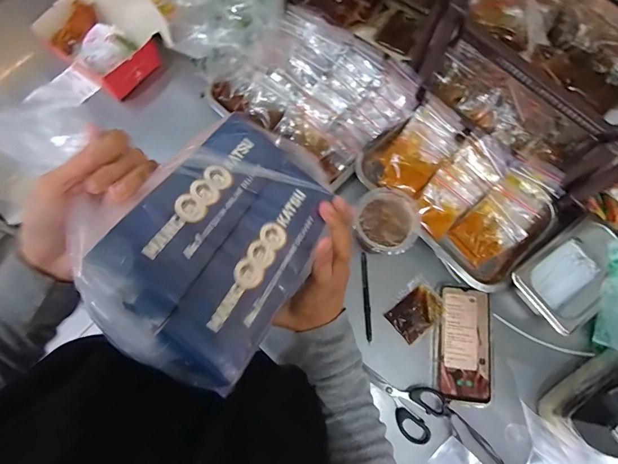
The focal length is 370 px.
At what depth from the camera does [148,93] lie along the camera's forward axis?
2.169 ft

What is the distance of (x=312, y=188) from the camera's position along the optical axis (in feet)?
1.042

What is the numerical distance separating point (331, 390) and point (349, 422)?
3.4cm

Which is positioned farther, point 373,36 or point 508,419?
point 373,36

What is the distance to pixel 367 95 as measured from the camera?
63.0 cm

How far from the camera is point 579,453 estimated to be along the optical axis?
47.3 cm

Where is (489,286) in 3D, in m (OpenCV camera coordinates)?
(0.265, 0.080, 0.537)

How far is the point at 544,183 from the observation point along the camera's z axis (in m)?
0.560

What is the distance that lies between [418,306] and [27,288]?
0.473m

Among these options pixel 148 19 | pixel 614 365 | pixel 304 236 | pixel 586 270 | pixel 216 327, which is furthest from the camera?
pixel 148 19

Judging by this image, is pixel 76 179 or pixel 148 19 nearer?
pixel 76 179

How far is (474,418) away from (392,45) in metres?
0.632

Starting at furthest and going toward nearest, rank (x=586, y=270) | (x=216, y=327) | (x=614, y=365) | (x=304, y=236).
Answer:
(x=586, y=270)
(x=614, y=365)
(x=304, y=236)
(x=216, y=327)

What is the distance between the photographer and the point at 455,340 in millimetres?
534

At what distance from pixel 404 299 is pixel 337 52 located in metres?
0.438

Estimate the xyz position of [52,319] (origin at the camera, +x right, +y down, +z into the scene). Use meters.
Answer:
(-0.211, 0.071, 0.300)

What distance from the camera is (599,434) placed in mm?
431

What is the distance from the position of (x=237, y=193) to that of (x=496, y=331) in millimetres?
457

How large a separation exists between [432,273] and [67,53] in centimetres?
73.8

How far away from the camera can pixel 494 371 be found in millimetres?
523

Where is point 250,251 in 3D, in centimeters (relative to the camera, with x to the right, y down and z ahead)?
(-4.3, 1.4, 27.0)

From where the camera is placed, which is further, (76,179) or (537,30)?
(537,30)

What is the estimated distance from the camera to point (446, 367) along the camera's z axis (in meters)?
0.523
